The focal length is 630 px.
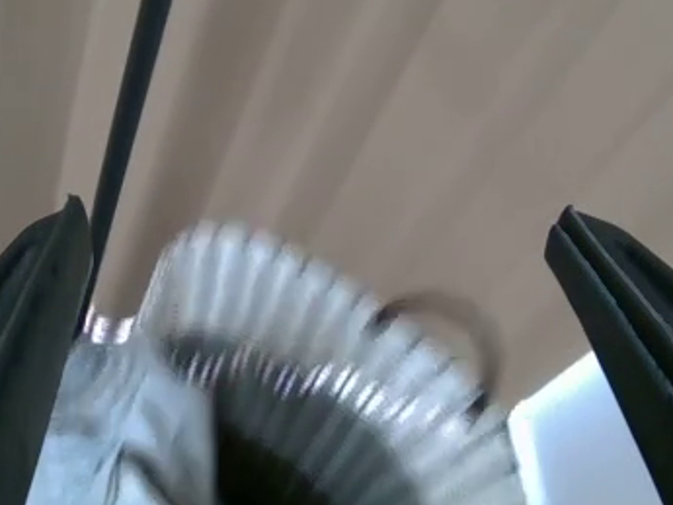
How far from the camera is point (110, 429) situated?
413 millimetres

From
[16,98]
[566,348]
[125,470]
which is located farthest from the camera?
[566,348]

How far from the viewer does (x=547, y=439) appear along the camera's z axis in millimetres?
1138

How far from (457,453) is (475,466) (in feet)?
0.079

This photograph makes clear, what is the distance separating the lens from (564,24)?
0.678m

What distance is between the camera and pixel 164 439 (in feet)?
1.414

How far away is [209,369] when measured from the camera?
2.622 feet

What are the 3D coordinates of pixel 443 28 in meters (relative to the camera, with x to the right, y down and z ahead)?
(0.114, -0.238, 0.679)

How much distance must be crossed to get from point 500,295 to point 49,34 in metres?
0.733

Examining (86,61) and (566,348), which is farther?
(566,348)

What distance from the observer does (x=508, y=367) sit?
1.140 meters

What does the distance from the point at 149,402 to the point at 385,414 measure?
0.377 m

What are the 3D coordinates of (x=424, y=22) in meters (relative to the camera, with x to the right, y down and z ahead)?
(0.093, -0.243, 0.674)

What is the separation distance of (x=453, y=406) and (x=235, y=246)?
29.0 cm

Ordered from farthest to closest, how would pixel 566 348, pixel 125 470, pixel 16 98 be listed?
pixel 566 348
pixel 16 98
pixel 125 470

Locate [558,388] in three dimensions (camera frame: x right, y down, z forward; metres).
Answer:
(0.396, 0.243, 1.151)

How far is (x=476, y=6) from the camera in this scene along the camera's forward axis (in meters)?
0.662

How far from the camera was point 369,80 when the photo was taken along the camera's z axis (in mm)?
723

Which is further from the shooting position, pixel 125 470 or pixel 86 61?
pixel 86 61

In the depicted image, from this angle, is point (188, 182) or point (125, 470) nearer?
point (125, 470)

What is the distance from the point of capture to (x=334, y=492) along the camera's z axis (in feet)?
2.682

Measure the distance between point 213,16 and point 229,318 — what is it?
13.63 inches

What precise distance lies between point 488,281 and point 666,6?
44.1 centimetres
